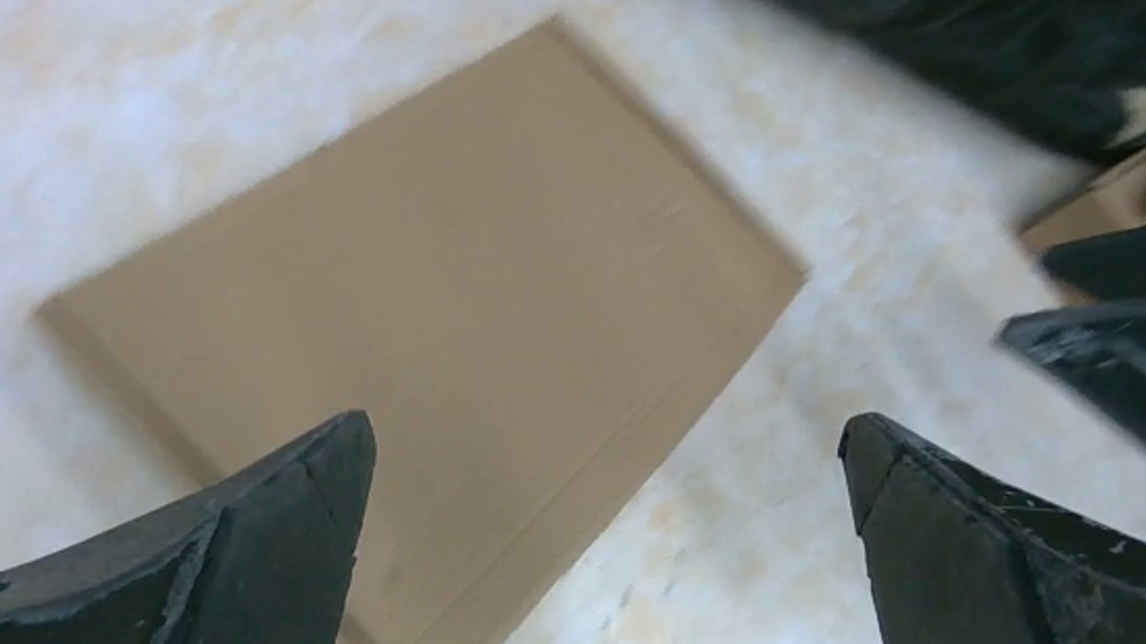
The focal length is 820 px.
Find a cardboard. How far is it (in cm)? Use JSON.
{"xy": [511, 271], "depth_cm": 32.5}
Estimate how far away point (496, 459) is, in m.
0.291
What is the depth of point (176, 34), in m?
0.387
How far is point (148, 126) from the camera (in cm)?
36.3
